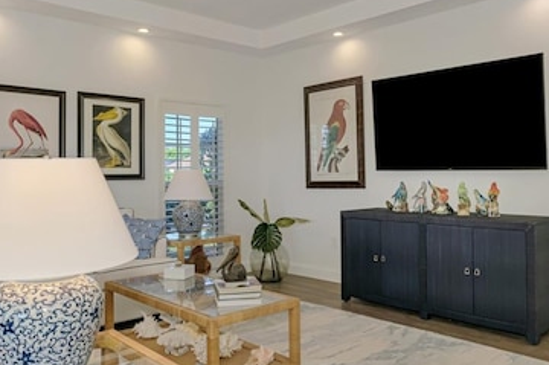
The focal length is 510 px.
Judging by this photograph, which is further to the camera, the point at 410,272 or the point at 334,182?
the point at 334,182

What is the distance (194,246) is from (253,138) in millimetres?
1953

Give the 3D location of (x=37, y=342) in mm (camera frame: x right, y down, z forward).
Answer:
(-677, 458, 1456)

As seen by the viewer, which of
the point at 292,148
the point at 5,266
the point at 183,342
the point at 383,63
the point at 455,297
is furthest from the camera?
the point at 292,148

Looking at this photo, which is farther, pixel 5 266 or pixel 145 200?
pixel 145 200

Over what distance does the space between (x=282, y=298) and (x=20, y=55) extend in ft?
10.5

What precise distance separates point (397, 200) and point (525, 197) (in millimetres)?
1043

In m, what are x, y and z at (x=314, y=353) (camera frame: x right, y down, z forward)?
(0.26, 1.10, 3.27)

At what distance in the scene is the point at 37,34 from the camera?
4503 millimetres

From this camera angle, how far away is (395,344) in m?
3.42

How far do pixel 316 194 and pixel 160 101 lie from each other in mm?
1982

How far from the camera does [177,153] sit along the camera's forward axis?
17.9ft

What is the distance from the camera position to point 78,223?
1.46 meters

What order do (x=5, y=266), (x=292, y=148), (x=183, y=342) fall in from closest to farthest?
(x=5, y=266)
(x=183, y=342)
(x=292, y=148)

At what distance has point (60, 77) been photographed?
464 centimetres

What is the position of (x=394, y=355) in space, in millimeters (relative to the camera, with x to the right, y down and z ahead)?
(765, 1100, 3224)

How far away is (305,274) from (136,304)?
231 cm

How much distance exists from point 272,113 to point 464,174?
8.35 ft

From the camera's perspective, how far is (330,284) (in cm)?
533

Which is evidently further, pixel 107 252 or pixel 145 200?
pixel 145 200

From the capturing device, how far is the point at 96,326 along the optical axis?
5.25ft

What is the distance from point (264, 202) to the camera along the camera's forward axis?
241 inches

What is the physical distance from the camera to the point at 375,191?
16.9 feet
